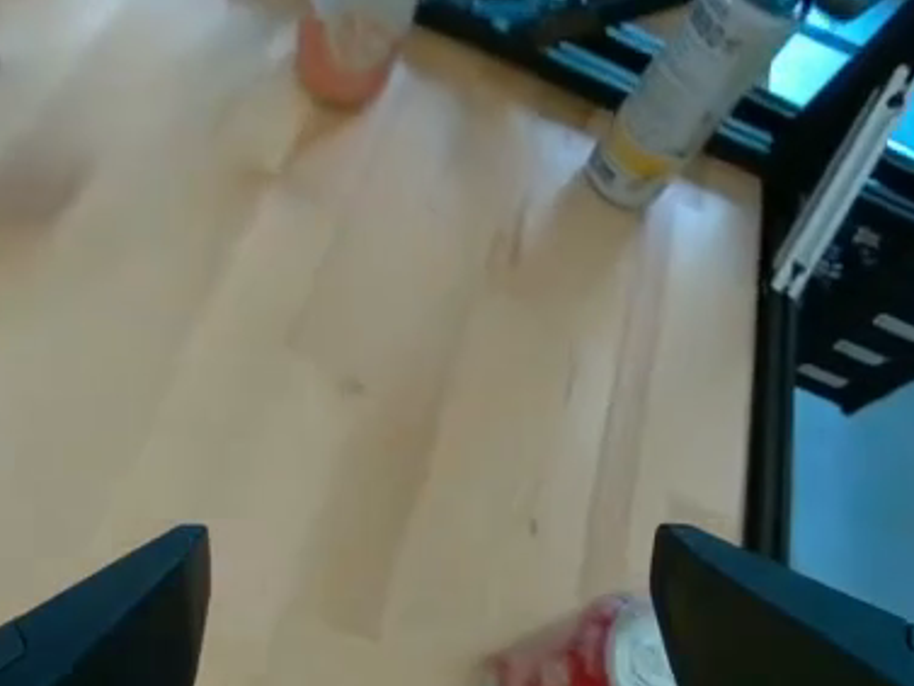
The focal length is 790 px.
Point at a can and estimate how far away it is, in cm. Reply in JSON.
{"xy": [735, 32], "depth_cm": 41.9}
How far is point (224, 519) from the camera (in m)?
0.378
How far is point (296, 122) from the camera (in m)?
0.501
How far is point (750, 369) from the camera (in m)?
0.508
